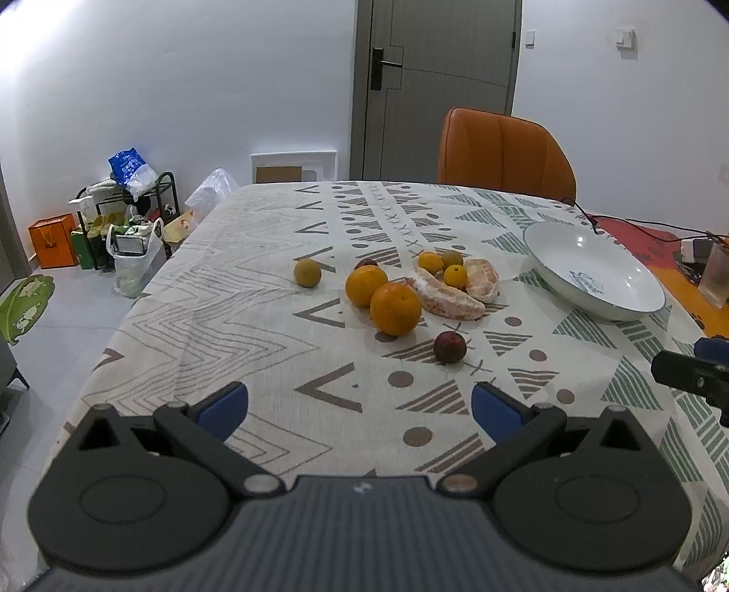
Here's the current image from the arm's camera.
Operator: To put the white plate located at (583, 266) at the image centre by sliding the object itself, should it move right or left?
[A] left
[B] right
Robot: A
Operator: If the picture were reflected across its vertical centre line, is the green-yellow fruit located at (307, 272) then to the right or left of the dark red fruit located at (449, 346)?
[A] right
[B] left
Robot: A
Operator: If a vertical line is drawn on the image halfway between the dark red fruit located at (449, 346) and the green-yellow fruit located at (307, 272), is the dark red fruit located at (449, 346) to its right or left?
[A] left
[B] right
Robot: B
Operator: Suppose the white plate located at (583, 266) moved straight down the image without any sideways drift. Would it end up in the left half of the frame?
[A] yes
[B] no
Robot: B
